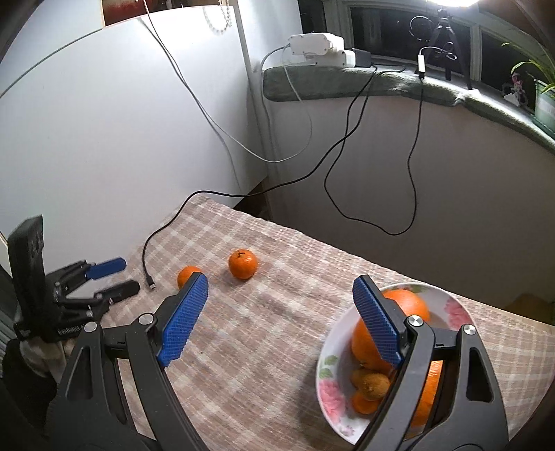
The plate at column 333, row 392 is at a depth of 13.7 centimeters.
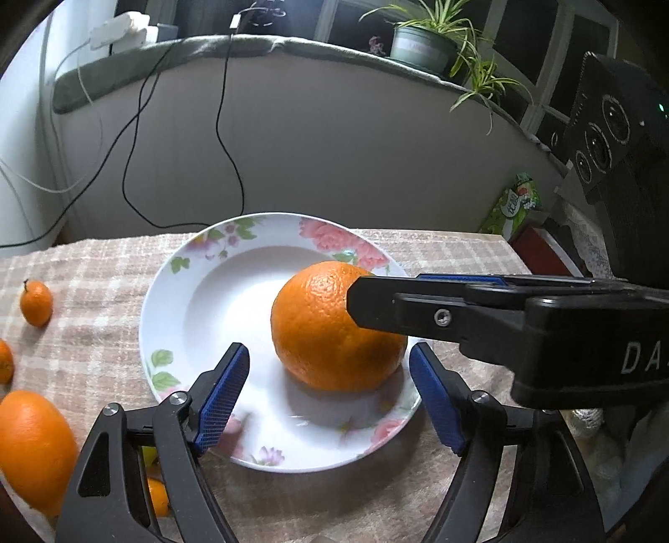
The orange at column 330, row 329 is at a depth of 10.7 centimeters.
